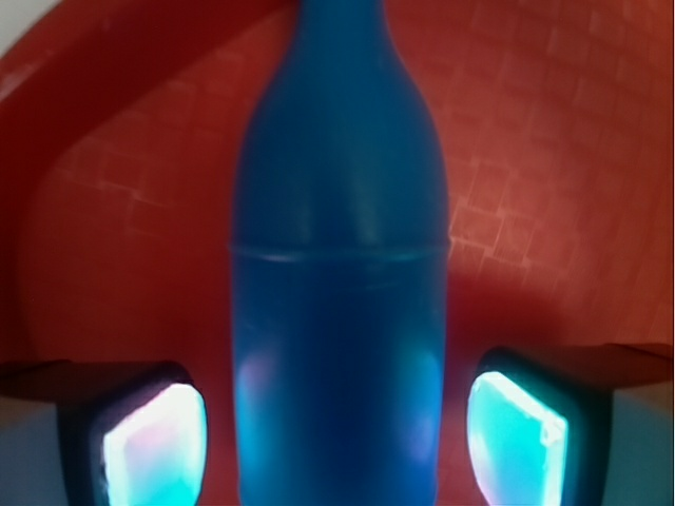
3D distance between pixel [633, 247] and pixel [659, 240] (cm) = 1.0
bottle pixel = [338, 317]
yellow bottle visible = No
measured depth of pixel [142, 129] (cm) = 9.1
